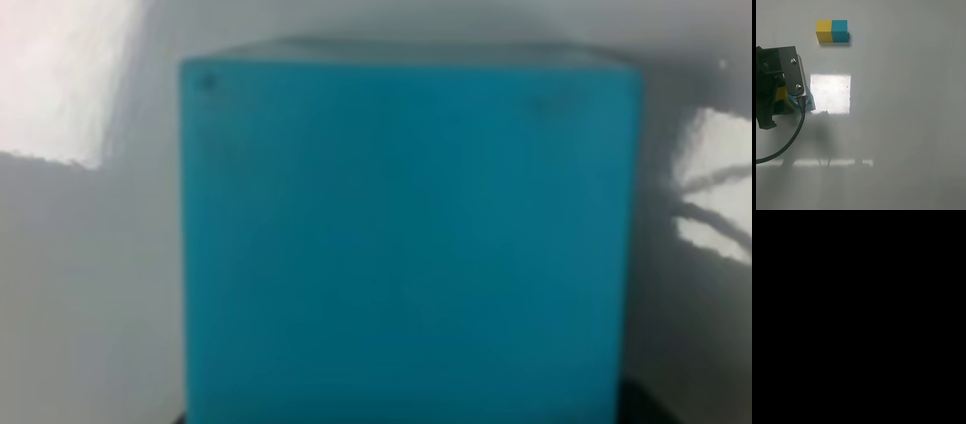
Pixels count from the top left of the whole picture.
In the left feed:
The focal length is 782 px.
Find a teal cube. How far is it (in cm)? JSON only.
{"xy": [410, 271], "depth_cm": 7.8}
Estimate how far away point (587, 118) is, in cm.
7.5
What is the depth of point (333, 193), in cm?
7.7
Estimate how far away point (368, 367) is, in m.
0.080
